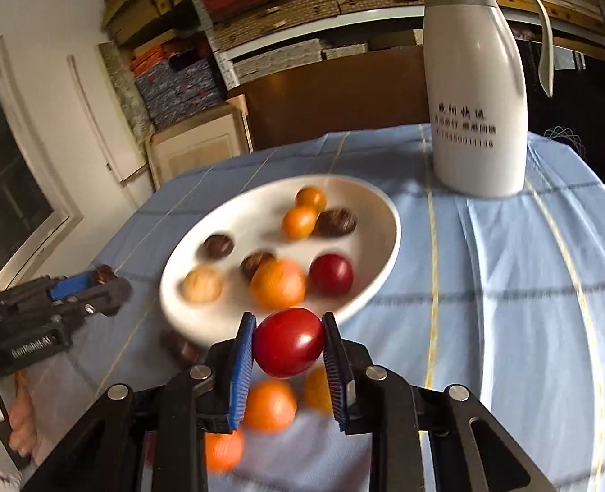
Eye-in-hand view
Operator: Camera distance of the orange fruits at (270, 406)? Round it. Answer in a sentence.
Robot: From the viewpoint of this photo, the orange fruits at (270, 406) is 6 in away.
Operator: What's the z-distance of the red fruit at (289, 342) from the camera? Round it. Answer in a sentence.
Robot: The camera is separated from the red fruit at (289, 342) by 4 in.
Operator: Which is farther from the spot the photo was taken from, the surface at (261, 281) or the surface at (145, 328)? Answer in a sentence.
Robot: When the surface at (261, 281) and the surface at (145, 328) are compared by camera distance, the farther is the surface at (145, 328).
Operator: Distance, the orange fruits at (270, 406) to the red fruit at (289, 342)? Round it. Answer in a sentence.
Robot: A string stretched from the orange fruits at (270, 406) to the red fruit at (289, 342) would measure 3 in.
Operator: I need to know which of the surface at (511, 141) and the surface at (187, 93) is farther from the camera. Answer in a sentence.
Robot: Comparing the surface at (511, 141) with the surface at (187, 93), the object at greater depth is the surface at (187, 93).
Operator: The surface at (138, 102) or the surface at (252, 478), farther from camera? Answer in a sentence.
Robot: Comparing how far the surface at (138, 102) and the surface at (252, 478) are from the camera, the farther is the surface at (138, 102).
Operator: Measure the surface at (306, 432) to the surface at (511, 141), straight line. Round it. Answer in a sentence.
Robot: distance from the surface at (306, 432) to the surface at (511, 141) is roughly 14 in
